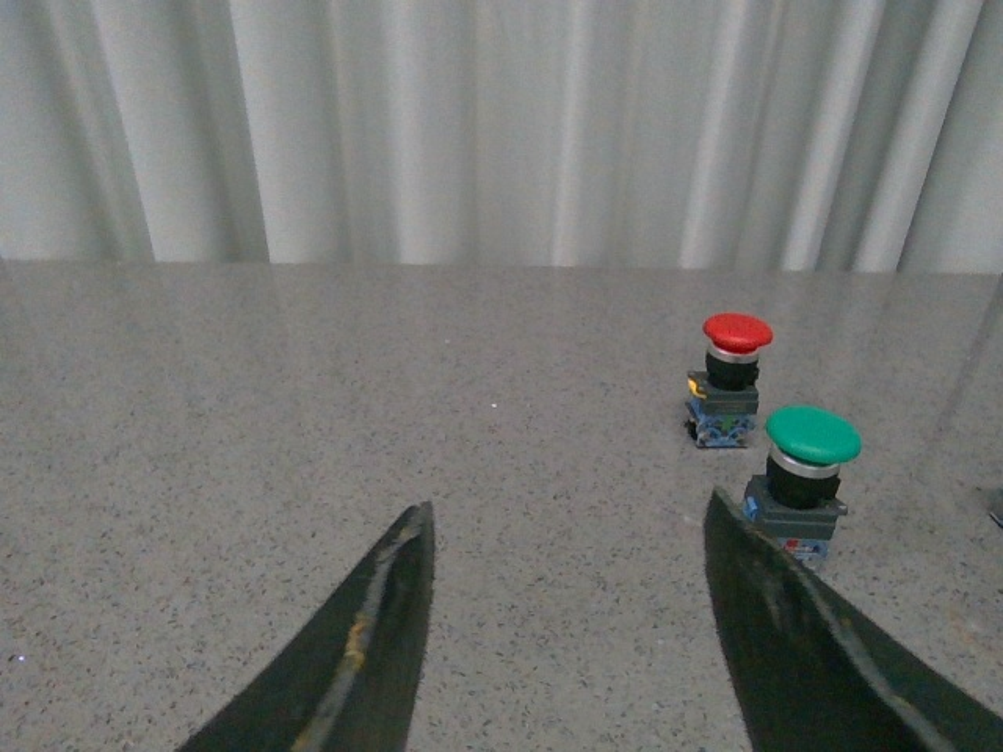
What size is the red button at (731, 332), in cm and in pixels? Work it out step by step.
Real span ≈ 3.6 cm
Opposite edges: (706, 332), (771, 332)
Apparent span = 771 − 706 = 65 px
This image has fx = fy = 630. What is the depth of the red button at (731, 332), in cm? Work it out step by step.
Depth = focal length × real span / apparent span = 630 × 3.6 / 65 = 34.9 cm
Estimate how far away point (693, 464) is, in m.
0.369
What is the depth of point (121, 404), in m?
0.418
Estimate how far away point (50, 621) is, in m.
0.266
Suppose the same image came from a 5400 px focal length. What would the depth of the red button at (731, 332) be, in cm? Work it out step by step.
Depth = focal length × real span / apparent span = 5400 × 3.6 / 65 = 299.1 cm
